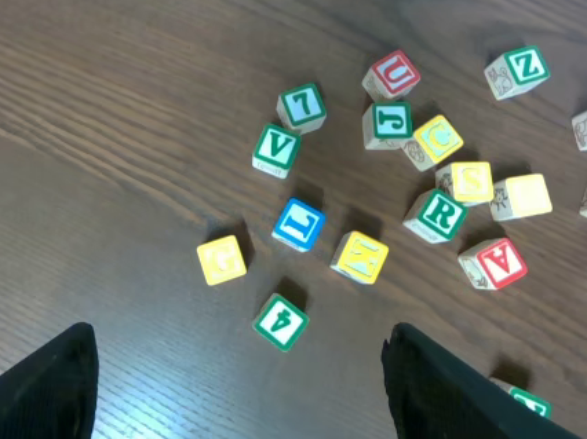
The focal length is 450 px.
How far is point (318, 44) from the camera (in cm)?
39.3
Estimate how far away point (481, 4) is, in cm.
40.0
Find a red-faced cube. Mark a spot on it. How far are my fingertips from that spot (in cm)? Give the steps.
Where the fingertips would meet: pixel (232, 349), depth ≈ 9.5 cm
Red-faced cube: pixel (492, 264), depth ≈ 32.7 cm
Forward = object depth - fingertip depth = 32.7 - 9.5 = 23.2 cm
Right of the fingertips ≈ 18.8 cm
Down from the fingertips ≈ 2.0 cm
Straight-line distance = √(forward² + right² + down²) = √(23.2² + 18.8² + 2.0²) = 29.9 cm
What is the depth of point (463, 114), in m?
0.38
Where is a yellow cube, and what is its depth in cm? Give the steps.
Position in the image: (221, 258)
Edges: (201, 267), (240, 253)
Size in the image = √((240 - 201)² + (267 - 253)²) = 41 px
Actual size ≈ 3.0 cm
Distance = focal length × actual size / size in the image = 450 × 3.0 / 41 = 32.9 cm
